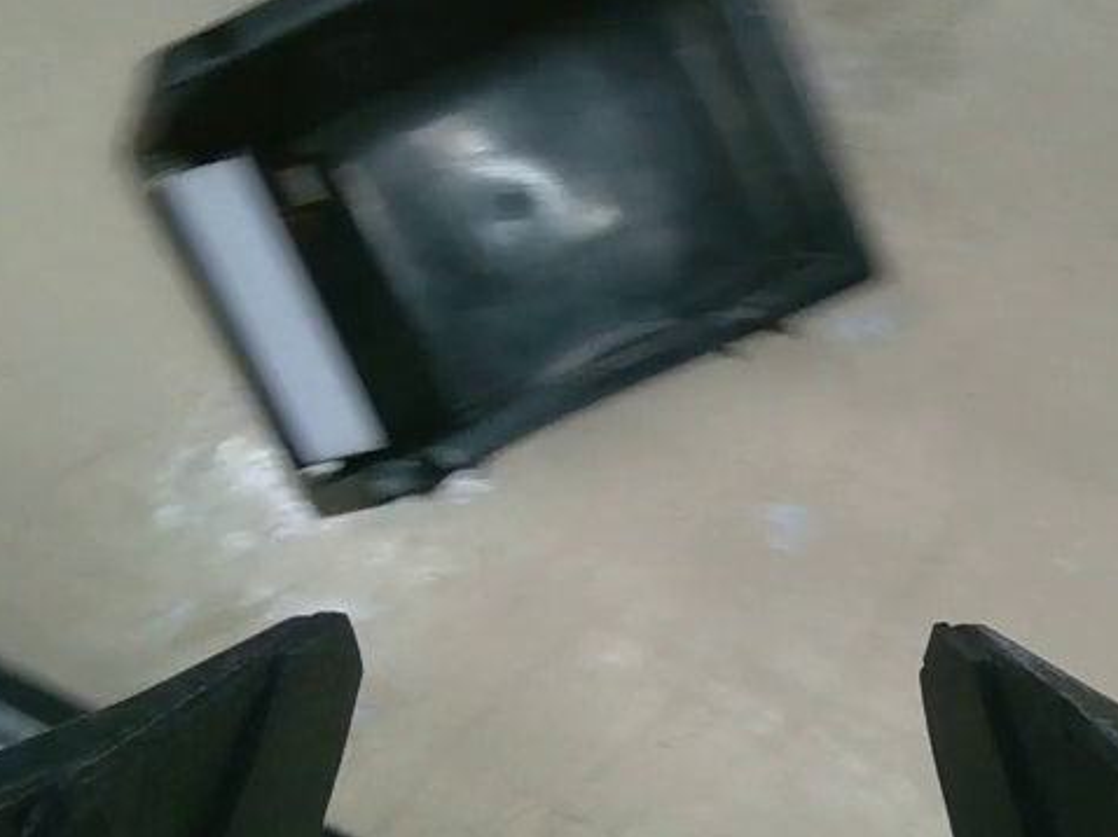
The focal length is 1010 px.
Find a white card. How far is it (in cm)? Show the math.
Position in the image: (270, 305)
Edges: (197, 168), (339, 458)
Size in pixels = √((339 - 197)² + (458 - 168)²) = 323 px
Real size ≈ 8.5 cm
Distance = focal length · real size / size in pixels = 1010 · 8.5 / 323 = 26.6 cm
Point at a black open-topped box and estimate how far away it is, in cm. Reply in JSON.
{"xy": [620, 164], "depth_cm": 31.8}
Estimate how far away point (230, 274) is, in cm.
27.1
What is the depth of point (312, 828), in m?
0.131
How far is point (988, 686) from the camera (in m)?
0.120
